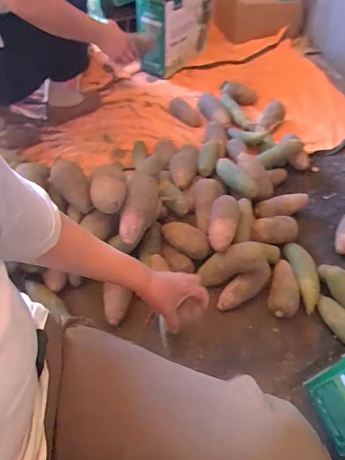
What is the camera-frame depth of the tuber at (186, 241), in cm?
93.2
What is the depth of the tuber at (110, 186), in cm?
82.8
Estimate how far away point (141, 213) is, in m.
0.824
